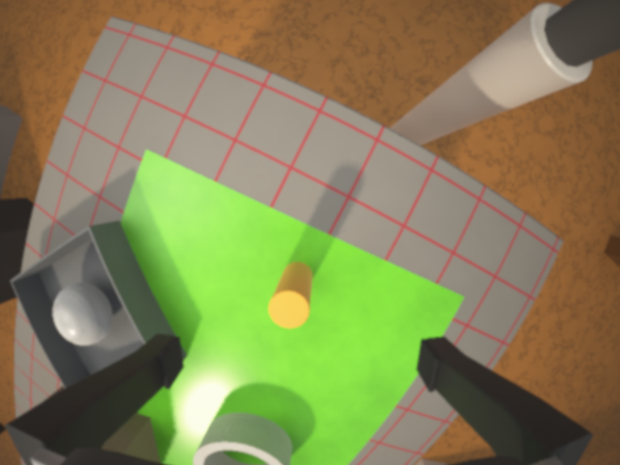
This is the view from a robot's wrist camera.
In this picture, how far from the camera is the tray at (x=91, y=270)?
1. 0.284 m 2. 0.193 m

1. 0.284 m

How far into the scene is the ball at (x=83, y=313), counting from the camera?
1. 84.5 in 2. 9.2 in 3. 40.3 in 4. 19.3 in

2. 9.2 in

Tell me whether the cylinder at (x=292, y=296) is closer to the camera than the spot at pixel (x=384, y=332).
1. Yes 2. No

1. Yes

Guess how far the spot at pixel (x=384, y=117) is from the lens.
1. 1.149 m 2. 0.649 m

1. 1.149 m

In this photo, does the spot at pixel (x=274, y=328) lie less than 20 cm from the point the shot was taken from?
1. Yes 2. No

2. No

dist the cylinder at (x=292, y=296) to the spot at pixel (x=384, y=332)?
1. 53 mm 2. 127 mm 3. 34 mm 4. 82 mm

2. 127 mm

